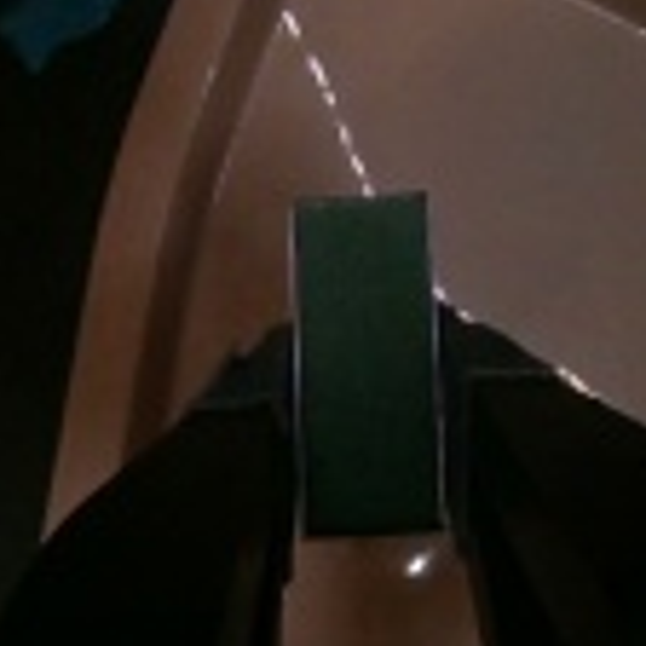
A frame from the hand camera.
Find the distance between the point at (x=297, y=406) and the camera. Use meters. 0.123m
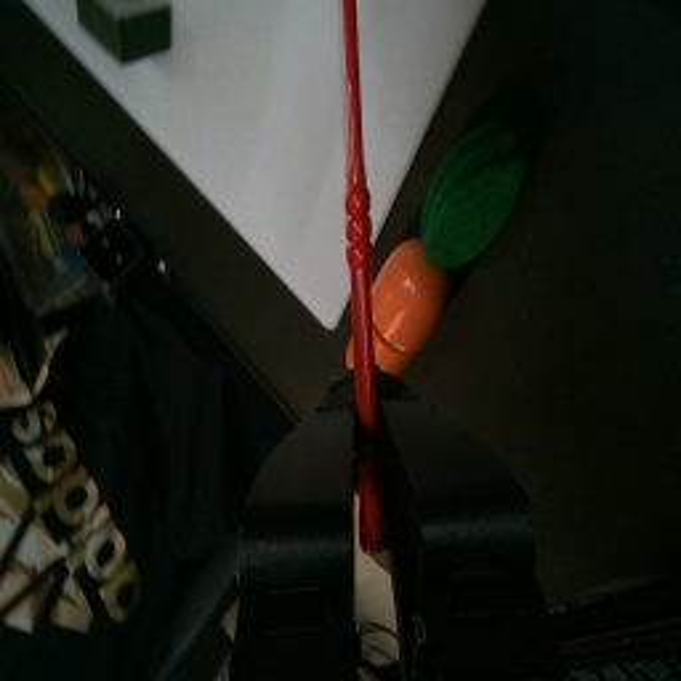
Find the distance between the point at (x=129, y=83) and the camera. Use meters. 0.302m
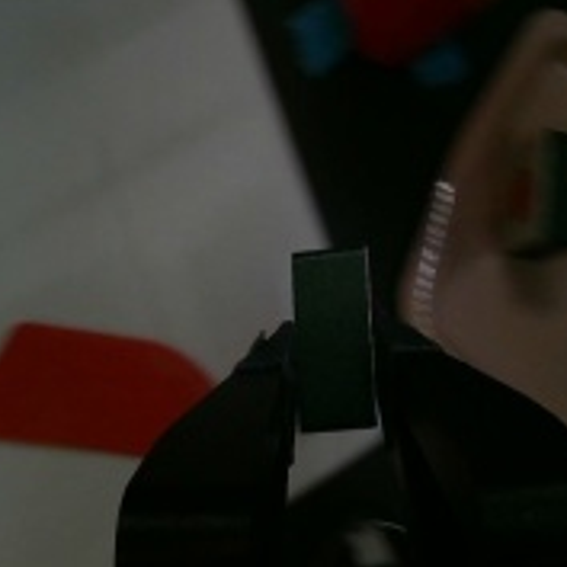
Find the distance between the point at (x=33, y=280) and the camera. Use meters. 0.239m
